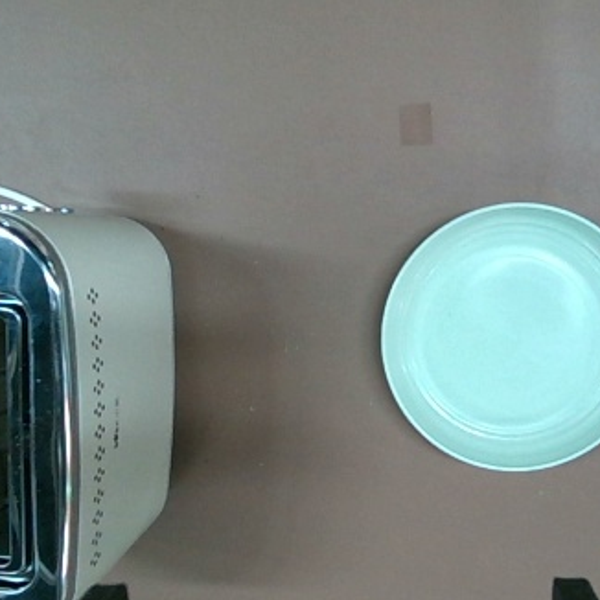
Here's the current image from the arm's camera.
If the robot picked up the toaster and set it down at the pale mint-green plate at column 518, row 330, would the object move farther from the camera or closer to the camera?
farther
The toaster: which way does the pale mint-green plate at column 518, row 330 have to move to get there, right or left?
left
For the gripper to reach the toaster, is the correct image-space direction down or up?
up
